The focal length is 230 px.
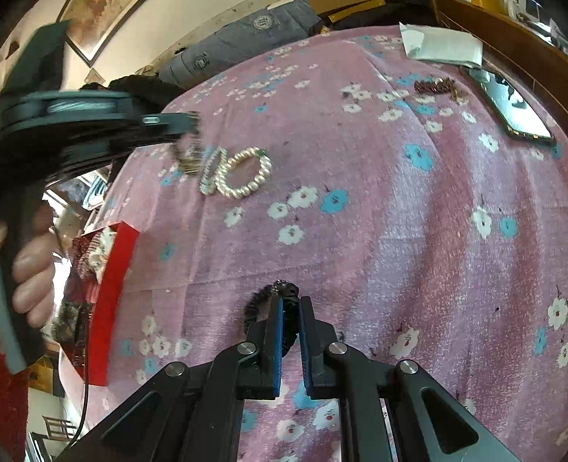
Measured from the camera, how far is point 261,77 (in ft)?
1.292

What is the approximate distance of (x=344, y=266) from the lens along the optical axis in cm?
15.2

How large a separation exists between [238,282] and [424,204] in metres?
0.157

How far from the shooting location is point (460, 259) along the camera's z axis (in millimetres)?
115

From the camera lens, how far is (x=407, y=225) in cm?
14.6

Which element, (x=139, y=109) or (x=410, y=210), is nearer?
(x=410, y=210)

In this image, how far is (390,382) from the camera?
59 millimetres

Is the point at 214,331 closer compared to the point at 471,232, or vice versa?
the point at 471,232

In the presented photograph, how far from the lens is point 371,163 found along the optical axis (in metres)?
0.184

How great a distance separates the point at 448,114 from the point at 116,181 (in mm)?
682

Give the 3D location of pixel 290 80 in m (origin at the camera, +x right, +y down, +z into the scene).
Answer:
(0.010, -0.257, 0.333)

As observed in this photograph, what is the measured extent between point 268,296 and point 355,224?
0.083m

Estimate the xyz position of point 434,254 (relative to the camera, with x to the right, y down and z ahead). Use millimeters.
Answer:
(98, 14, 127)

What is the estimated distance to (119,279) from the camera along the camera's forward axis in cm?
25.4

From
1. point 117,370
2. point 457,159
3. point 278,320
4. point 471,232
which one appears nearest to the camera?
point 278,320

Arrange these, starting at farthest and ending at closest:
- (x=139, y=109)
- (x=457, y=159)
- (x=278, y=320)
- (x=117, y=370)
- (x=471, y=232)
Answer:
(x=139, y=109), (x=117, y=370), (x=457, y=159), (x=471, y=232), (x=278, y=320)

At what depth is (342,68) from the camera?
29.2cm

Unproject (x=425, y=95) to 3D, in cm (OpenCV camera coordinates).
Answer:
(16.4, -16.1, 20.0)

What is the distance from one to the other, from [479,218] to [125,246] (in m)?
0.393

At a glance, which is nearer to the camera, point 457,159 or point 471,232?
point 471,232

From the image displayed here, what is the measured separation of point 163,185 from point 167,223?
0.096 m

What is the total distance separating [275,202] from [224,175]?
0.307ft

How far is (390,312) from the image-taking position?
0.408ft
